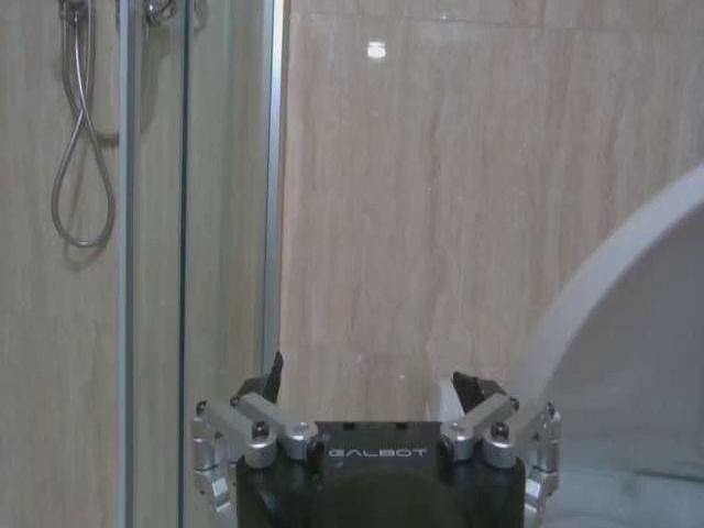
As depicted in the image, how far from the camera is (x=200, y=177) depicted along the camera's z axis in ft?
1.610

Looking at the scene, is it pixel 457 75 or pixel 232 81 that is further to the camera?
pixel 457 75

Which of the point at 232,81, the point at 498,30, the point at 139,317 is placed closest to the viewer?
the point at 139,317

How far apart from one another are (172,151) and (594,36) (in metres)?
0.866

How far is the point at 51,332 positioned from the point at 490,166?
1.041m

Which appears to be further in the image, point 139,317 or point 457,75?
point 457,75

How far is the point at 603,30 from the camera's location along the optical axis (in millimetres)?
769

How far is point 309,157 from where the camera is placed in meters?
0.801

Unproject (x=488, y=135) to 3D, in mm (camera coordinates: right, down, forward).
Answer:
(306, -220, 793)

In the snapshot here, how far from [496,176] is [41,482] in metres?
1.162

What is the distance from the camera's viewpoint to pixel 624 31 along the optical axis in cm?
76.6

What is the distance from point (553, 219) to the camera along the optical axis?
2.599 feet

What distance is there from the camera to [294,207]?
2.628 ft

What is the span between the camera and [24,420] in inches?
32.18

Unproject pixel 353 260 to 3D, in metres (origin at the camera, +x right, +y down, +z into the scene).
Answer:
(0.002, -0.012, 0.801)

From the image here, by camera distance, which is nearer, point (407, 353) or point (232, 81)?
point (232, 81)

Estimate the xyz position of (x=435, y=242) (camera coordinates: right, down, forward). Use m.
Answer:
(0.185, -0.042, 0.801)

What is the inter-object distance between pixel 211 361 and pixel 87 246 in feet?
1.605

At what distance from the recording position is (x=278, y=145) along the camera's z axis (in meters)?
0.772

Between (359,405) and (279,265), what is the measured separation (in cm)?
29.3

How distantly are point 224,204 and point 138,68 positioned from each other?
0.204 m

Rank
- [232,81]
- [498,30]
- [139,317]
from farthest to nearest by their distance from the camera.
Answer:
[498,30] > [232,81] > [139,317]

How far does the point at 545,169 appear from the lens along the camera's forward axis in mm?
790
